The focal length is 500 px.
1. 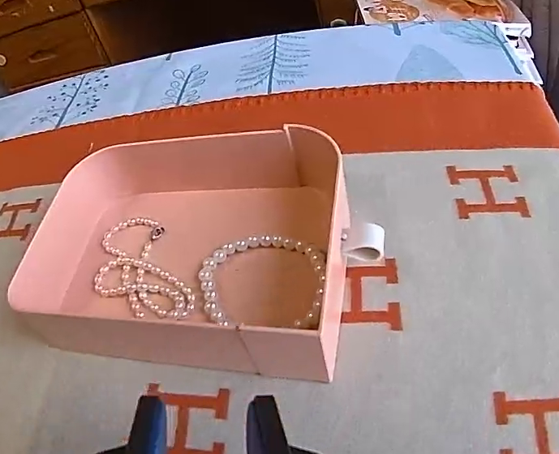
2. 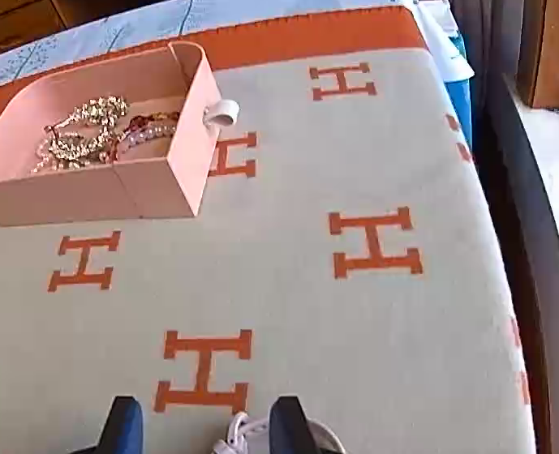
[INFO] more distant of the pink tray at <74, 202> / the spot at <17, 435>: the pink tray at <74, 202>
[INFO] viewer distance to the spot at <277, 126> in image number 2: 34 centimetres
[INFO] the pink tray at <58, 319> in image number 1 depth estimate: 23 centimetres
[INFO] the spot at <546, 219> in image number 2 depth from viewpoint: 70 centimetres
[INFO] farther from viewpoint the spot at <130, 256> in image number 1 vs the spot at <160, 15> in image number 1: the spot at <160, 15> in image number 1
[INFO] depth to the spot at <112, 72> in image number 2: 37 centimetres
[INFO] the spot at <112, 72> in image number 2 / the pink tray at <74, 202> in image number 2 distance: 13 centimetres
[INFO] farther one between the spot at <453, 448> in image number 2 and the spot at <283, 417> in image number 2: the spot at <453, 448> in image number 2
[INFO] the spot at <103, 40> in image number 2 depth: 50 centimetres
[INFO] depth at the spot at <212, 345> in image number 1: 22 centimetres
